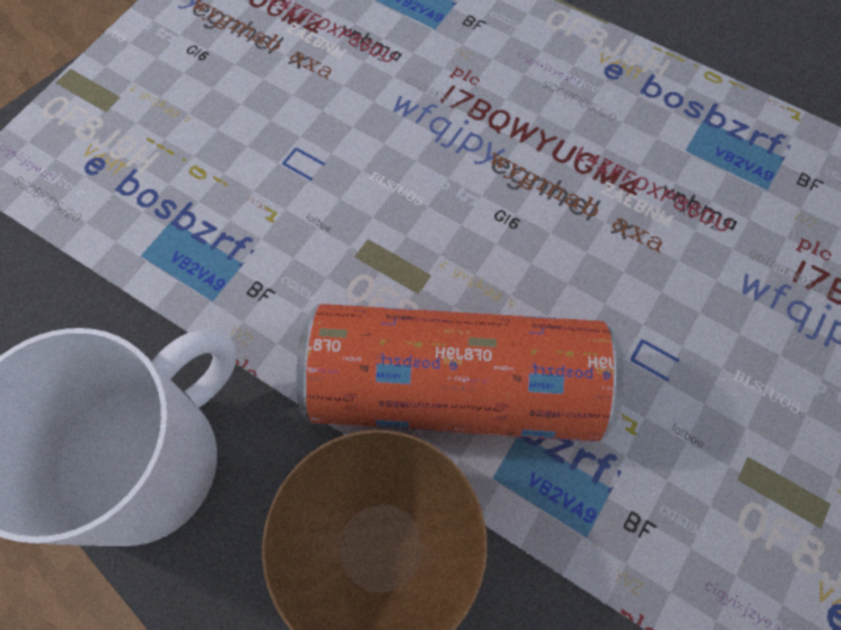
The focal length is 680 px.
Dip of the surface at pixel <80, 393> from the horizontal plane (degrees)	87
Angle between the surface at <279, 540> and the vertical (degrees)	15
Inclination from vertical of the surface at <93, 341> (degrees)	1
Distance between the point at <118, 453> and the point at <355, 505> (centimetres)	11.0
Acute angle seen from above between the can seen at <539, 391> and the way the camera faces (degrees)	86
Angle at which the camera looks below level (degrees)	68
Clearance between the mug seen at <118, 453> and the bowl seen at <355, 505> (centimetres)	3.8
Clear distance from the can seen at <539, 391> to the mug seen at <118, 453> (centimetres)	2.9
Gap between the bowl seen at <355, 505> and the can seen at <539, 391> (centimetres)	0.8
